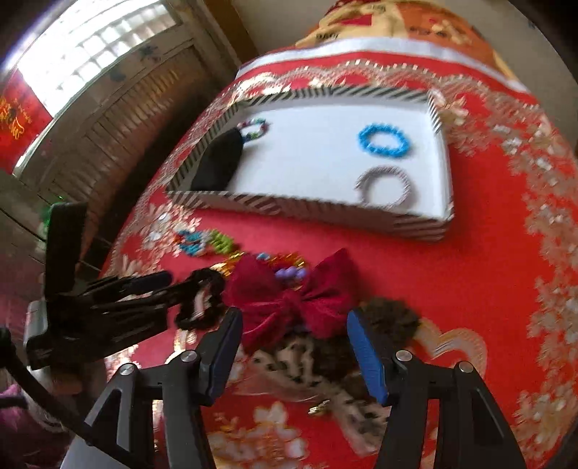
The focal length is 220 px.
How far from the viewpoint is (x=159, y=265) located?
0.261 m

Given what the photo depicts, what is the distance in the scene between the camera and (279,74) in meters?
0.356

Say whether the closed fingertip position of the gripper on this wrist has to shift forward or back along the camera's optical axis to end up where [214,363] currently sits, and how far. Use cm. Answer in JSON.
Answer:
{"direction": "back", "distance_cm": 5.6}

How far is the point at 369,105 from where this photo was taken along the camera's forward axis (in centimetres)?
26.1

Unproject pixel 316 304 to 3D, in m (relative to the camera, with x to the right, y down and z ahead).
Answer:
(0.018, 0.033, 0.150)

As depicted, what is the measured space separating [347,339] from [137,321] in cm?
14.2

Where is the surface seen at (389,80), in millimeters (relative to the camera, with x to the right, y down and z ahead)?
(167, -298, 262)

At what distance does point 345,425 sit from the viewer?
0.112 metres

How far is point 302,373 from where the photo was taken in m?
0.135

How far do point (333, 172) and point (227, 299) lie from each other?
16.6 centimetres

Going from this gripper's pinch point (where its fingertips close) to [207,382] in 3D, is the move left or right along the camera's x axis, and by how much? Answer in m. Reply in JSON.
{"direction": "left", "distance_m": 0.030}

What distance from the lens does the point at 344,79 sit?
29.4 cm

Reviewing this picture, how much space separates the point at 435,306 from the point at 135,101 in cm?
71.3

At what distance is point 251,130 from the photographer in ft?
1.055

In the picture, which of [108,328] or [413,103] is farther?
[413,103]

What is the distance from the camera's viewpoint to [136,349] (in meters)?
0.219

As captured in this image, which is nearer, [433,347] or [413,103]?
[433,347]

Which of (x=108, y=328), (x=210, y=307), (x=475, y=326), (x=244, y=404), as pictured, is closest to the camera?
(x=108, y=328)

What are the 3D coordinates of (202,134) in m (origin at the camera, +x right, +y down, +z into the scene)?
(-0.186, -0.257, 0.393)

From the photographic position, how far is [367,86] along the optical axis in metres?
0.235

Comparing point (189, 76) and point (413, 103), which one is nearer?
point (413, 103)

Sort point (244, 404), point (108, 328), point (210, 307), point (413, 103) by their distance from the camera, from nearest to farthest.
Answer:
point (108, 328) → point (244, 404) → point (210, 307) → point (413, 103)

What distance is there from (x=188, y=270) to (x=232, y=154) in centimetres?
16.2

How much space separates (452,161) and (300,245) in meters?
0.201

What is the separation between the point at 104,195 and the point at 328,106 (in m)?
0.531

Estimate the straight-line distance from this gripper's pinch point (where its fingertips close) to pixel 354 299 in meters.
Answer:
0.047

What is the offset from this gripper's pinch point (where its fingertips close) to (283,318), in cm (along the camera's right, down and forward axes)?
(-0.6, 0.7, 2.3)
